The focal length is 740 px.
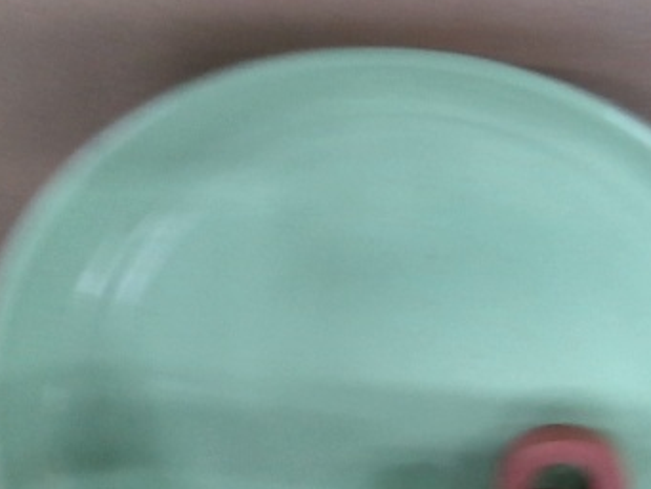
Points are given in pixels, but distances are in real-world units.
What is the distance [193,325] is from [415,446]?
6.4 cm

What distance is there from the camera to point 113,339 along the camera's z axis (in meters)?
0.194

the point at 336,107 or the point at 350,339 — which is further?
the point at 350,339

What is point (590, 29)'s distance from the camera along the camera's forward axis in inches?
6.02

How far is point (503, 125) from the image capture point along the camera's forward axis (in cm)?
15.3

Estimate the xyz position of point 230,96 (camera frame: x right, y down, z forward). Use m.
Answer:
(-0.018, -0.029, 0.152)

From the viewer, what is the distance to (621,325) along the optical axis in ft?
0.539

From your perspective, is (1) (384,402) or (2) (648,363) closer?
(2) (648,363)

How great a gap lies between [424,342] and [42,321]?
90mm

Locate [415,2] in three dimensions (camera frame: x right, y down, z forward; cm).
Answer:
(2.0, -5.2, 16.1)

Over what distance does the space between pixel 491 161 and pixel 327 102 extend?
3.8 centimetres

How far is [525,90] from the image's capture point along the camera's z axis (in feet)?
0.451

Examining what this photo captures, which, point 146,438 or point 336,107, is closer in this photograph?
point 336,107

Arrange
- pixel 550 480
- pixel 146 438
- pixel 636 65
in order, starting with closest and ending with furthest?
pixel 636 65 < pixel 550 480 < pixel 146 438

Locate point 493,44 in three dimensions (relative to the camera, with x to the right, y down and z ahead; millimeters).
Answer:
(37, -43, 159)

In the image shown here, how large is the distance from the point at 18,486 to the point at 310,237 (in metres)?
0.096

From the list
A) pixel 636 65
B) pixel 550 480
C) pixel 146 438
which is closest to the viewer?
pixel 636 65

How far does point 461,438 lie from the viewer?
0.600 ft

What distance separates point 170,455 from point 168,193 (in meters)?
0.073

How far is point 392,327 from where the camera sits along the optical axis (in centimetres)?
17.9

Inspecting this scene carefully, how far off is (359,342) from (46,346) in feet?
0.244

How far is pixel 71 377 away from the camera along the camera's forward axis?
0.634 ft

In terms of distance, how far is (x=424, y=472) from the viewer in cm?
18.8
